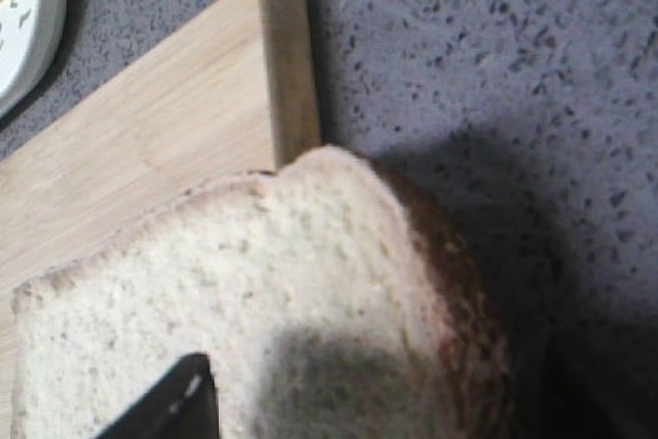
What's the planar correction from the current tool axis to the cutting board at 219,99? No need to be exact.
Left 0.04m; up 0.03m.

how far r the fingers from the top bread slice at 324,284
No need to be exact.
0.02m.

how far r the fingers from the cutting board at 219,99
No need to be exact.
0.10m.

